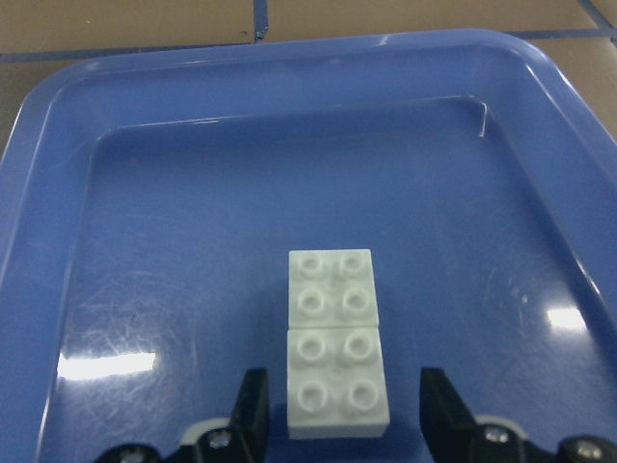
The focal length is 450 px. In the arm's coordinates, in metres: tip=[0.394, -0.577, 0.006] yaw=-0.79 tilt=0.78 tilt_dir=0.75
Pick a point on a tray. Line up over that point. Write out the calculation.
Tray: pixel (166, 177)
Spot straight below the gripper: (343, 392)
Gap right in the image ≈ -0.083 m
Gap up in the image ≈ 0.106 m
Image right, in the arm's axes = (cos(yaw), sin(yaw)) = (cos(-0.79), sin(-0.79)) = (0.704, -0.710)
Image up, in the arm's axes = (-sin(yaw), cos(yaw)) = (0.710, 0.704)
Move = gap right × image right + gap up × image up = -0.083 × (0.704, -0.710) + 0.106 × (0.710, 0.704) = (0.017, 0.134) m
Target = tip + move = (0.394, -0.577) + (0.017, 0.134) = (0.411, -0.443) m
Length of the move = √(0.017² + 0.134²) = 0.135 m
Lined up already (within 0.02 m)? 0.135 ≥ 0.02, so no
